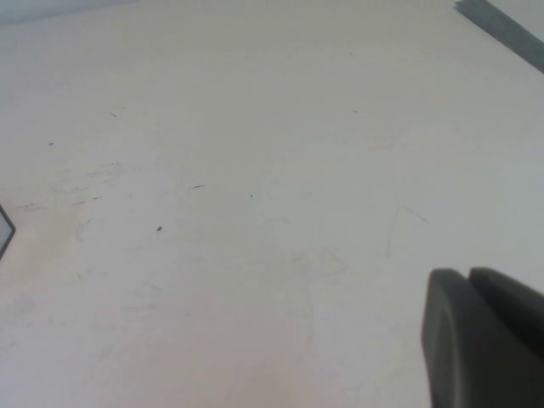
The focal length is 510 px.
Tell me how far it is between the spot at pixel (169,83) and the grey strip located at (501,25). Use cm. Digits only.
31.4
dist the spot at pixel (507,65) to the spot at pixel (338,110) in cm? Digits only.
14.3
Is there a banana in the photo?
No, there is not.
is the spot at pixel (214,34) closer than 30 cm to the camera
Nope
I'm trying to tell which is farther from the camera, the spot at pixel (338,110) or the spot at pixel (169,83).
spot at pixel (169,83)
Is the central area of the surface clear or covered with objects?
The central area is clear of objects, with only small marks on it.
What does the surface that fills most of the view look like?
It is a pale, flat surface with scattered scuffs and small dark marks.
